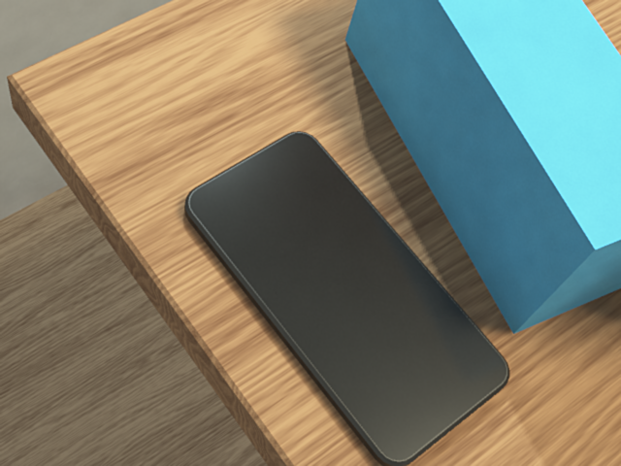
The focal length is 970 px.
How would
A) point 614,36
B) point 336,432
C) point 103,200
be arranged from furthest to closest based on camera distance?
point 614,36 > point 103,200 > point 336,432

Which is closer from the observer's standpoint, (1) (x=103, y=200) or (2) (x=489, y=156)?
(2) (x=489, y=156)

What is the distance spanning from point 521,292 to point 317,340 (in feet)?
0.292

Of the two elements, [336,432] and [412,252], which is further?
[412,252]

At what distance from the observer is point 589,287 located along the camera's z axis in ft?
1.351

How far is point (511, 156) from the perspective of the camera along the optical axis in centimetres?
38.2

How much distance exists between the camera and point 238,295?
0.414m

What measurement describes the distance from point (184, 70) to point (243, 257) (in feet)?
0.347

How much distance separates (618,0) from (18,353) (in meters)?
0.874

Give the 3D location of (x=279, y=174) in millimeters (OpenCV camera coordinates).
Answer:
(-14, -26, 435)

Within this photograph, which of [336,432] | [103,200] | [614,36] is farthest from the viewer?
[614,36]

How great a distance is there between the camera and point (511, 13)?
0.397 metres

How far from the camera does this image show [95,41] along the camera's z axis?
46.2 centimetres

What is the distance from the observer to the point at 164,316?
42.9cm

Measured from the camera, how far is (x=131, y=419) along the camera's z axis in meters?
1.160

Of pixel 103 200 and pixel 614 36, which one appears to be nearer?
pixel 103 200

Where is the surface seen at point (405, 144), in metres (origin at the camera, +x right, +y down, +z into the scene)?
(0.045, -0.043, 0.464)

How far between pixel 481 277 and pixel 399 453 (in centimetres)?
9.5

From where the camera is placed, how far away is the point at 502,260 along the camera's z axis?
1.364ft

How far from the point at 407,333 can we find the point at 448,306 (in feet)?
0.078

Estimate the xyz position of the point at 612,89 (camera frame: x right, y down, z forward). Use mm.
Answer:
(121, -57, 388)

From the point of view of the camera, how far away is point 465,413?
39.8cm

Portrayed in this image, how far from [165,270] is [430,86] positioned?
140 millimetres
